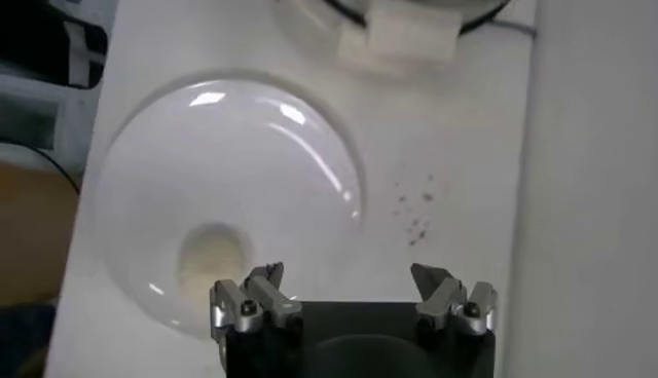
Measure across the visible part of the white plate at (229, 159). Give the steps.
Physical span ≈ 32.2 cm
Opposite edges: (101, 245), (350, 158)
Span in the image = sqrt((350 - 101)^2 + (245 - 158)^2) = 264 px
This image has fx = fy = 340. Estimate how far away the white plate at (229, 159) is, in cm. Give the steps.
Distance = focal length * physical span / span in the image = 340 * 32.2 / 264 = 41.5 cm
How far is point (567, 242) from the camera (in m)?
0.43
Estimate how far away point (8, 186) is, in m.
1.03
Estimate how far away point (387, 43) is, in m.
0.29
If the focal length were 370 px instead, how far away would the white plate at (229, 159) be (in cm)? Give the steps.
Distance = focal length * physical span / span in the image = 370 * 32.2 / 264 = 45.1 cm
